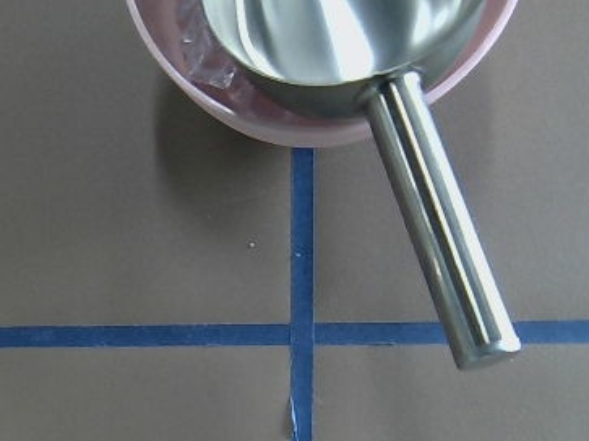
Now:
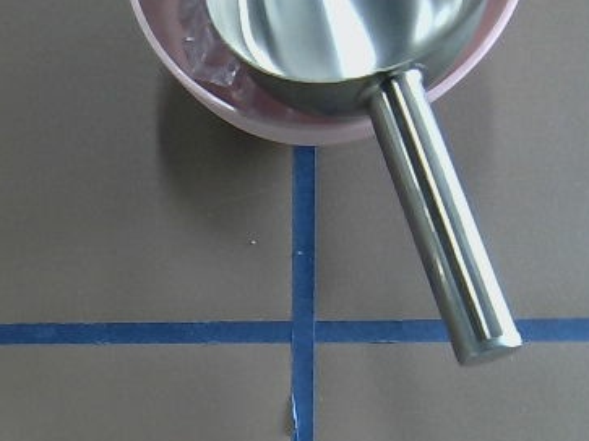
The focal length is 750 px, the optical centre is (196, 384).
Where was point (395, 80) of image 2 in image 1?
[393, 83]
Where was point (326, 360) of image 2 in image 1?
[325, 363]
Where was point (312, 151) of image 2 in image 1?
[310, 153]
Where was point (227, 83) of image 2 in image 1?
[225, 85]
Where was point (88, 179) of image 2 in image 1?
[86, 181]
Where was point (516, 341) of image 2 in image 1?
[515, 345]
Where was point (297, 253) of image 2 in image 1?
[296, 255]
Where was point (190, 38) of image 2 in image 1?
[188, 39]
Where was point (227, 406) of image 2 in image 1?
[226, 408]
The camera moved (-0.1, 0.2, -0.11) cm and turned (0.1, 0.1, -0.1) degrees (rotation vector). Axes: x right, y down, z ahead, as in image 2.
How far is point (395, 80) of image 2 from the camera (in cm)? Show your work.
Match in image 1: (393, 83)
Lens distortion: small
Without the rotation = (393, 83) rotated by (-0.1, -0.1, 0.1) degrees = (392, 85)
Parallax in y = 85 - 80 = 5 px, too small to triangulate
Estimated depth ≈ 23.8 cm
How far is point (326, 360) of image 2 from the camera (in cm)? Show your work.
Match in image 1: (325, 363)
Lens distortion: small
Without the rotation = (325, 363) rotated by (-0.1, -0.1, 0.1) degrees = (324, 365)
Parallax in y = 365 - 360 = 5 px, too small to triangulate
Estimated depth ≈ 33.5 cm
